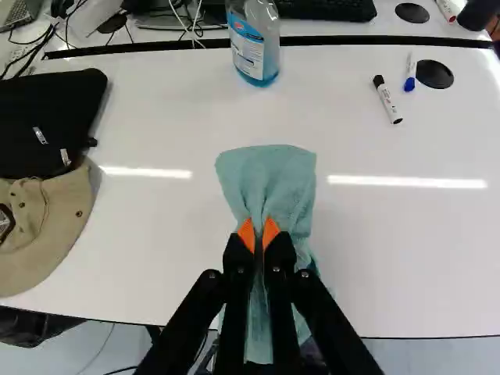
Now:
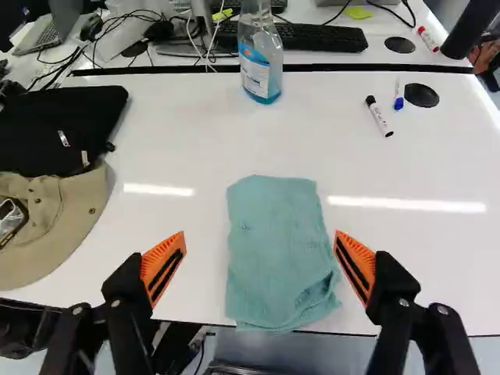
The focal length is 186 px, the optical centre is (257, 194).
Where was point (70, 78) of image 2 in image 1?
[45, 61]
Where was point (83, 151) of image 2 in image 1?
[62, 150]
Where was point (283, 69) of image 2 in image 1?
[281, 44]
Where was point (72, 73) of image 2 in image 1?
[46, 56]
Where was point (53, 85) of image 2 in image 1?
[27, 71]
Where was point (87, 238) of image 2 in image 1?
[76, 243]
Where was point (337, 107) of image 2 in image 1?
[341, 89]
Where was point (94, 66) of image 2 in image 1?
[68, 46]
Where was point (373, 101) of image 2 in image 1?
[382, 81]
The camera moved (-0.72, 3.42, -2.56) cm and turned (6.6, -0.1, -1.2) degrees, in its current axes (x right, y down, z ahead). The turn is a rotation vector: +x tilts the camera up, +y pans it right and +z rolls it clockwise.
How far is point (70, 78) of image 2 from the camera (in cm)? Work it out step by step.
In image 1: (45, 61)
Lens distortion: too large to triangulate
Depth ≈ 54.5 cm
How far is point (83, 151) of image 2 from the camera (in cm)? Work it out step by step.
In image 1: (62, 150)
Lens distortion: too large to triangulate
Depth ≈ 36.9 cm
